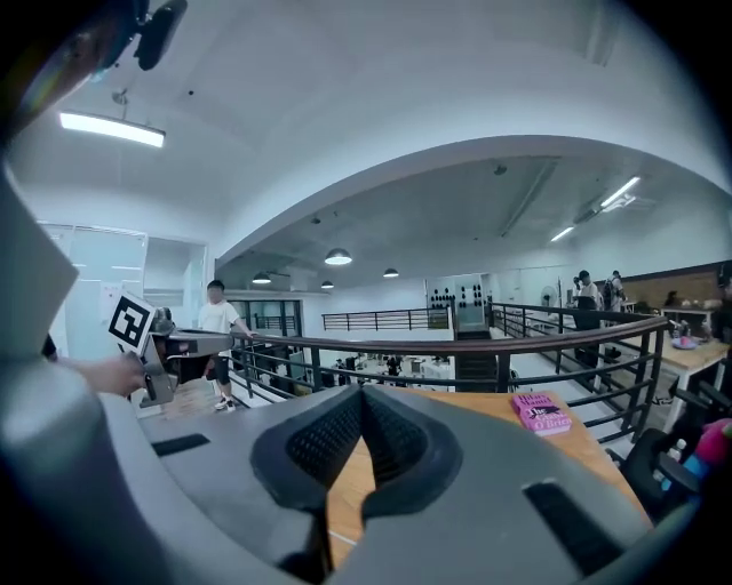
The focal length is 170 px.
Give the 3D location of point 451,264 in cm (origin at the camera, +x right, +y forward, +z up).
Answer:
(287.1, 554.8, 125.9)

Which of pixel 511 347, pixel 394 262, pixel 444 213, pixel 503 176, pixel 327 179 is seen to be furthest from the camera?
pixel 394 262

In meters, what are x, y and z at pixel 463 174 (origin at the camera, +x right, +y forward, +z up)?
(1.671, 2.384, 2.215)

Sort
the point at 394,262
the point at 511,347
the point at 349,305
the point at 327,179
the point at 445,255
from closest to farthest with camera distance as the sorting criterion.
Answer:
1. the point at 511,347
2. the point at 327,179
3. the point at 445,255
4. the point at 394,262
5. the point at 349,305

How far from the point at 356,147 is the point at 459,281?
20.737ft

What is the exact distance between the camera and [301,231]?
13.411ft

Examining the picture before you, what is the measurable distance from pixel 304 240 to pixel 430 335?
203.84 inches

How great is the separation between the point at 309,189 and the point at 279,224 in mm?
548

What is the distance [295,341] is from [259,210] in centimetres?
140.9

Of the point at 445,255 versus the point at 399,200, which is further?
the point at 445,255

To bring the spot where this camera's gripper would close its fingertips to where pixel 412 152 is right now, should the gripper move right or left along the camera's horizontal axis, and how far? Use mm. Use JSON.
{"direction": "right", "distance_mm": 273}

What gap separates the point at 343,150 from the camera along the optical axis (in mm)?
1055

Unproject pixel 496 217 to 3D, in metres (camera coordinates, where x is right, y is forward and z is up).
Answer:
(3.497, 3.774, 2.264)

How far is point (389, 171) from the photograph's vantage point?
99.5 cm

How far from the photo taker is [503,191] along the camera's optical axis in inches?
105.86

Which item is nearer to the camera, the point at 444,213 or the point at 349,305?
the point at 444,213

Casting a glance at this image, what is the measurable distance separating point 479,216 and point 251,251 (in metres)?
6.493

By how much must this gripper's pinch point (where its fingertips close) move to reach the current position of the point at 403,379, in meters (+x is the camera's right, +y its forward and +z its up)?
(0.217, 0.861, -0.418)

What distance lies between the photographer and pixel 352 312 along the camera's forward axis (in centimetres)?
709.0

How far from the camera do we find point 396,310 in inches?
256.95

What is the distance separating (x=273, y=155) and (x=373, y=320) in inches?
233.00

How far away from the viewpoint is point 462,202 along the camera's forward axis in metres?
3.275

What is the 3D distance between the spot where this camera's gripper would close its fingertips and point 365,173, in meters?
1.273

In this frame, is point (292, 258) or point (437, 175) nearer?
point (437, 175)

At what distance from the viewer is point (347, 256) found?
299.9 centimetres

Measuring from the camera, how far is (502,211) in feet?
11.387

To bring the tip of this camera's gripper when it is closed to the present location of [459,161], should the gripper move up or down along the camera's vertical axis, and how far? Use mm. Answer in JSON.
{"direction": "up", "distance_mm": 954}
